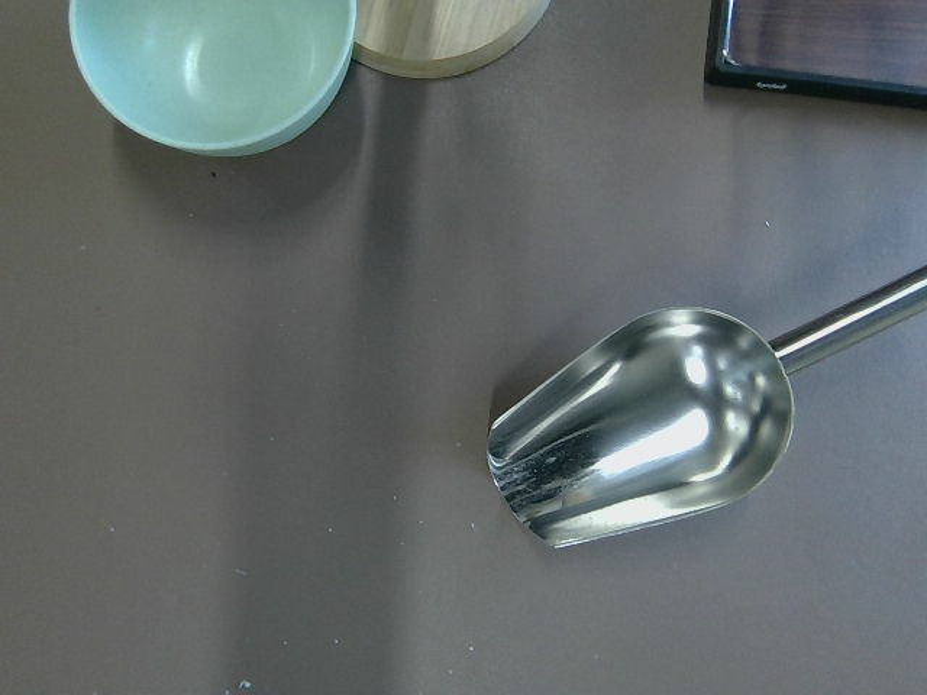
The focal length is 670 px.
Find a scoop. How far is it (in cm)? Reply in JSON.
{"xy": [643, 427], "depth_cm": 33.1}
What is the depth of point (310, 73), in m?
0.355
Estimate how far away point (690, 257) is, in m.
0.358
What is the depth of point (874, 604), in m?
0.346
